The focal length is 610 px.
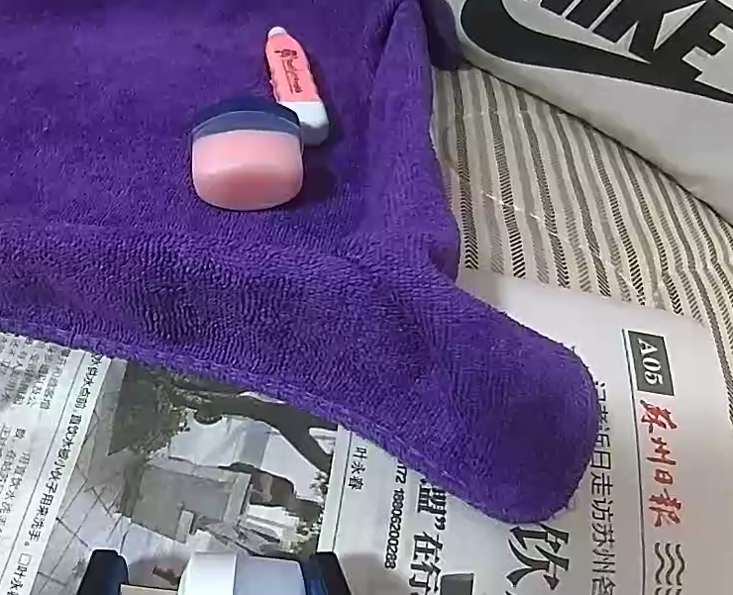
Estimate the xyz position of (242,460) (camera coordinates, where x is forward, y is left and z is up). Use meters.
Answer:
(0.135, 0.028, -0.038)

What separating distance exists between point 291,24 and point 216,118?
0.11 m

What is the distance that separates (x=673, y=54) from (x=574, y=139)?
65 millimetres

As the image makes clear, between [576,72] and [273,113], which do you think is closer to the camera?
[273,113]

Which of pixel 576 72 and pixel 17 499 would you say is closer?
pixel 17 499

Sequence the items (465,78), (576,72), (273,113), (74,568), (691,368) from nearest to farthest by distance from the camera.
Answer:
(74,568) → (691,368) → (273,113) → (576,72) → (465,78)

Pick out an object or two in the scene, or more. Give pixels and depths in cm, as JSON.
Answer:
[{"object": "Nike bag", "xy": [648, 29], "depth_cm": 21.2}, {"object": "blue lid", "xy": [245, 119], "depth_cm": 18.5}]

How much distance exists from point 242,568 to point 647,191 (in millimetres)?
228

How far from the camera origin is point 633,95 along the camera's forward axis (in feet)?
0.77

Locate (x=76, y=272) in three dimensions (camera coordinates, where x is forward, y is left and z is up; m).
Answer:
(0.126, 0.064, 0.007)

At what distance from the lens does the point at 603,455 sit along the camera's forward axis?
14.7 cm

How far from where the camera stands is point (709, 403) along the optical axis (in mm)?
159

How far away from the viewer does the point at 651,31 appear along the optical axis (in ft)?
0.69

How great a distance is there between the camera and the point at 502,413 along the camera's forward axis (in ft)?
0.41

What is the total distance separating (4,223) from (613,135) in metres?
0.25

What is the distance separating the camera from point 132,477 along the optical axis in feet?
0.42

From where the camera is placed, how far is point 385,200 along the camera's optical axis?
0.15 meters

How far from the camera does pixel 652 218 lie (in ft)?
0.77
